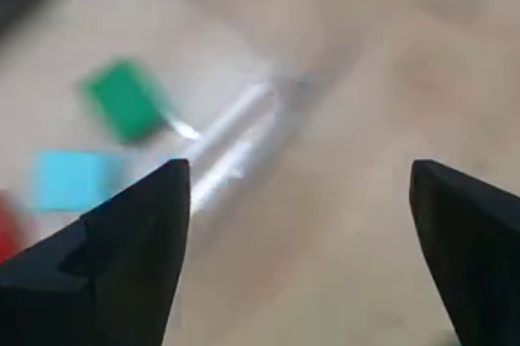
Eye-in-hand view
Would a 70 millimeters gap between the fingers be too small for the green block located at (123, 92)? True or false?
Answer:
False
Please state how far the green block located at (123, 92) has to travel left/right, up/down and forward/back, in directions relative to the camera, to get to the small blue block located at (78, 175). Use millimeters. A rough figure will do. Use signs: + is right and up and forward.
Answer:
(-21, -42, -7)
